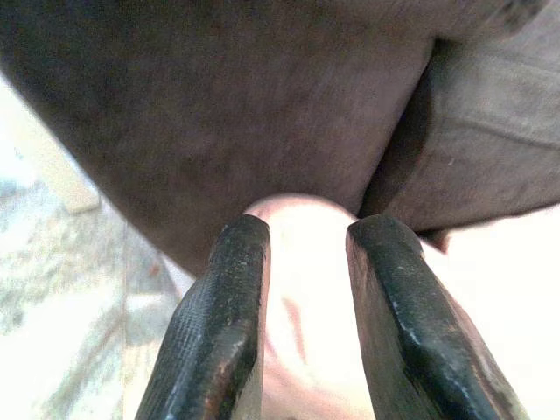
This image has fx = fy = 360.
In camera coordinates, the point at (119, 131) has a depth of 19.0 centimetres.
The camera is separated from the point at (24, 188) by 60.1 centimetres.
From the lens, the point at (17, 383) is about 45.3 centimetres away.
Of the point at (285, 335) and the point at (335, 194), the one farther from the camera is the point at (335, 194).
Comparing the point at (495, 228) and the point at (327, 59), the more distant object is the point at (495, 228).
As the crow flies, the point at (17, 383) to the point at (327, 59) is 54.9 centimetres.
